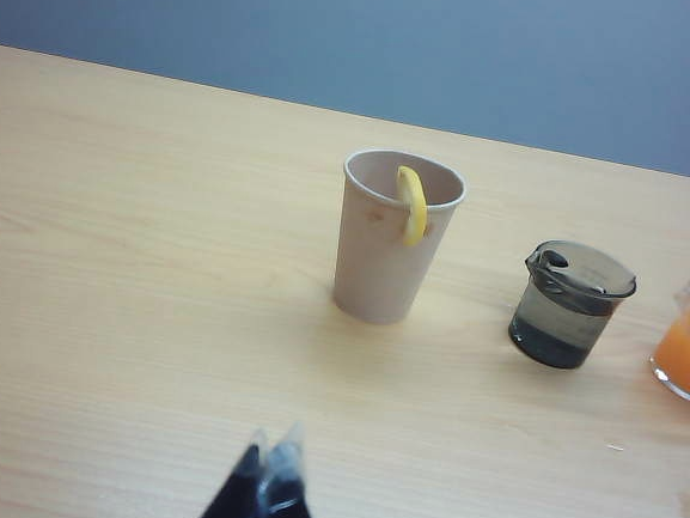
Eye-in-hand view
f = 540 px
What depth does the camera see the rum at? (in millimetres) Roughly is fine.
Roughly 329 millimetres

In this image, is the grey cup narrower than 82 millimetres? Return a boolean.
True

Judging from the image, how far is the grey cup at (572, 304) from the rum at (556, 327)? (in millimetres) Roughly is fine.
Roughly 19 millimetres

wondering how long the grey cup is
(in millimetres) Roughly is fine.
Roughly 84 millimetres

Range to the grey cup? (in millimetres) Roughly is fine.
Roughly 318 millimetres

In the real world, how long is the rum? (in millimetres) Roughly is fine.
Roughly 83 millimetres

